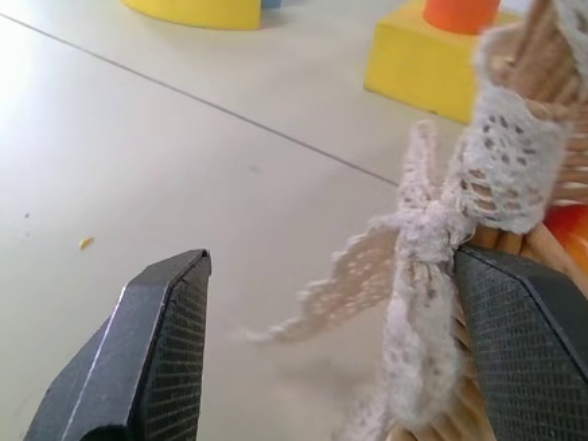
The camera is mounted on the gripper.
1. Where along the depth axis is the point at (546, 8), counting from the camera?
8.8 cm.
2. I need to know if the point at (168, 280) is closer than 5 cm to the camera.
No.
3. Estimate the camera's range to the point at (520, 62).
9.2 cm.
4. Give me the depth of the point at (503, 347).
8.0 cm.
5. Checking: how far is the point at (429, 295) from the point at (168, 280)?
5.0 cm.
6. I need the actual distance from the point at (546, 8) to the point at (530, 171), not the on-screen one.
2.7 cm.
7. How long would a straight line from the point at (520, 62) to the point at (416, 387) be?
6.2 cm.
